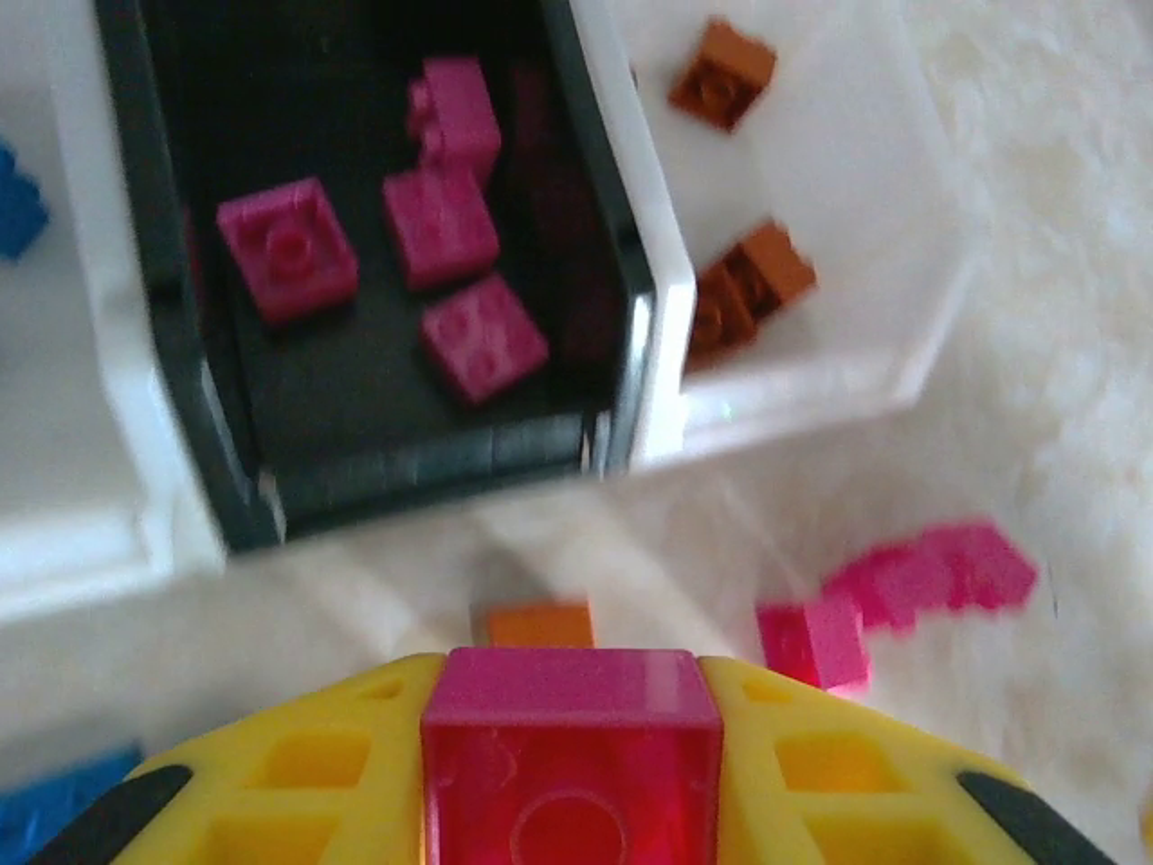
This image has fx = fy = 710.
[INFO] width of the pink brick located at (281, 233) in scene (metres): 0.03
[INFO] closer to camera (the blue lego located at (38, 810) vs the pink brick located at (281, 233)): blue lego
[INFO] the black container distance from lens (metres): 0.23
